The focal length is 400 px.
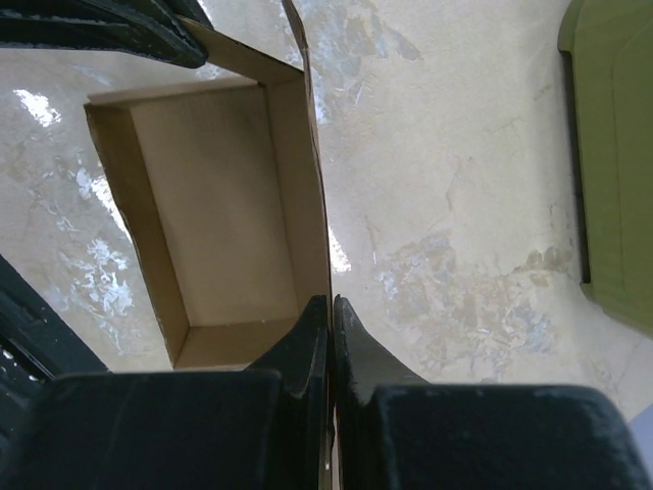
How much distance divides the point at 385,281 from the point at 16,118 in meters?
0.292

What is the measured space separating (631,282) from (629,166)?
0.350ft

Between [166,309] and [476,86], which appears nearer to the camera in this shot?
[166,309]

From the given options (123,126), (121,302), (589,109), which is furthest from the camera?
(589,109)

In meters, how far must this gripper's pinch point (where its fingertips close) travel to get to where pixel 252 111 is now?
0.166

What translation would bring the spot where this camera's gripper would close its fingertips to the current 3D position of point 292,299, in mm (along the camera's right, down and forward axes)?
(-31, 19, 161)

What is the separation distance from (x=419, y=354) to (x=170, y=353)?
9.01 inches

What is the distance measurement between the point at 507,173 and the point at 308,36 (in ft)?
0.701

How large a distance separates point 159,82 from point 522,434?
302mm

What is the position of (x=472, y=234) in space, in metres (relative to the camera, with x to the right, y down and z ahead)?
(0.129, -0.016, 0.376)

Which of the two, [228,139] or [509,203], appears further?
[509,203]

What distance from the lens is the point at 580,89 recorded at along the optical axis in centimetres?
34.1

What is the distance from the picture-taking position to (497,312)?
1.340 feet

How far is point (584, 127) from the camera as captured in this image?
0.351 metres

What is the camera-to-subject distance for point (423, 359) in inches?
15.54

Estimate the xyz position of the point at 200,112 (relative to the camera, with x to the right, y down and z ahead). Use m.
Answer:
(-0.088, -0.090, 0.261)

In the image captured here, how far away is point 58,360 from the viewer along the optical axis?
29.6 centimetres

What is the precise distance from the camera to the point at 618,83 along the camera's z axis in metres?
0.304

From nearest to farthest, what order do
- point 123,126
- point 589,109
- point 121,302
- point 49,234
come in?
point 123,126 < point 49,234 < point 121,302 < point 589,109

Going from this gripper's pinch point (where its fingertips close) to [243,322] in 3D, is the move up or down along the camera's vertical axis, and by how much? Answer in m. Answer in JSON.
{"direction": "down", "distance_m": 0.037}

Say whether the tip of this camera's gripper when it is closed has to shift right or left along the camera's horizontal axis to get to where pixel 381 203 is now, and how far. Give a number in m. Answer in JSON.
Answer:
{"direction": "right", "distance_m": 0.041}

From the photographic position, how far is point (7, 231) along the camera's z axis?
0.872 feet

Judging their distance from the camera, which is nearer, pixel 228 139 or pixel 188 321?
pixel 228 139

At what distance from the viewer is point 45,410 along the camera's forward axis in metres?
0.031

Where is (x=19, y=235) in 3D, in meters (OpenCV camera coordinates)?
(-0.213, -0.011, 0.268)

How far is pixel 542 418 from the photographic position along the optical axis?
0.102ft

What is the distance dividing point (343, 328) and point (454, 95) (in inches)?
11.61
